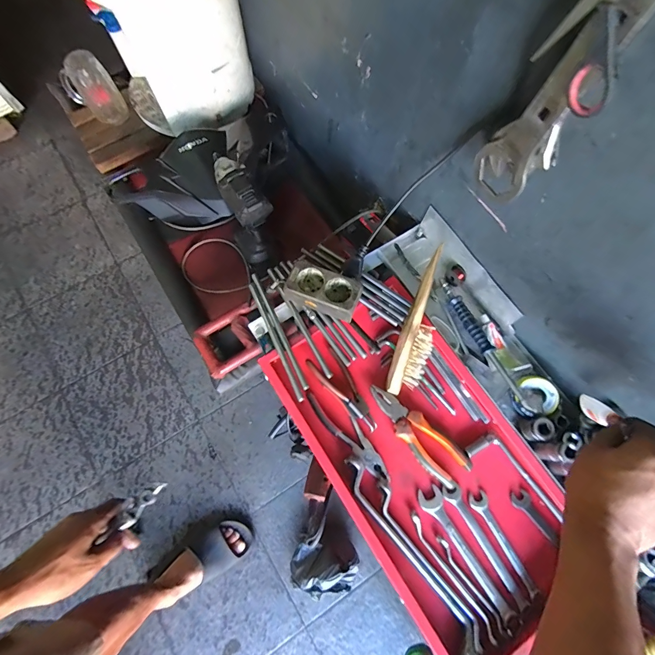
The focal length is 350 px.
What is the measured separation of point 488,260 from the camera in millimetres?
506

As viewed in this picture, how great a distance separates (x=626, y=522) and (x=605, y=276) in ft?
0.771

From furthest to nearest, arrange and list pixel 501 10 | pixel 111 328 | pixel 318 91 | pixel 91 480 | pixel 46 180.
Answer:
pixel 46 180 → pixel 111 328 → pixel 91 480 → pixel 318 91 → pixel 501 10

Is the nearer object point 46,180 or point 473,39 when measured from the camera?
point 473,39

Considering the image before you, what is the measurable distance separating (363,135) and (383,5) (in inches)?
7.70

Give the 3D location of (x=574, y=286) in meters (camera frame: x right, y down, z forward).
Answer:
(0.288, -0.048, 0.408)

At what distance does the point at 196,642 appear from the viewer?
866 mm

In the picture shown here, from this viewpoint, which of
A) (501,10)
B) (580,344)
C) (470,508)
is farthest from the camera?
(470,508)

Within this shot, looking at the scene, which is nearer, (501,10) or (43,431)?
(501,10)

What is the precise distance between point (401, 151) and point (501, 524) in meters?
0.574

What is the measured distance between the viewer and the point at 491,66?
0.353 metres

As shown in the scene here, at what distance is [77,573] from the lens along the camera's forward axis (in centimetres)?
38.9

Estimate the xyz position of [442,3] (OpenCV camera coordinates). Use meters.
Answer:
(0.118, -0.332, 0.360)

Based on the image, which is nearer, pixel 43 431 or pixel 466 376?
pixel 466 376

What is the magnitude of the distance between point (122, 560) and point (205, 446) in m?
0.339

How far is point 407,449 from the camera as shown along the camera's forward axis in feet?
1.718

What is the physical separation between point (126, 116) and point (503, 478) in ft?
3.617

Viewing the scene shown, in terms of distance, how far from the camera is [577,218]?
364 mm

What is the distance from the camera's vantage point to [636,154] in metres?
0.292

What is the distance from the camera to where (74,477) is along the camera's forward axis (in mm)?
973

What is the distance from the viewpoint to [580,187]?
0.345m

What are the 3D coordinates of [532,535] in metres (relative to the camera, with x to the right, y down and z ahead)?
(0.285, 0.289, 0.489)

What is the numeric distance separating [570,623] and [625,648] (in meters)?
0.032
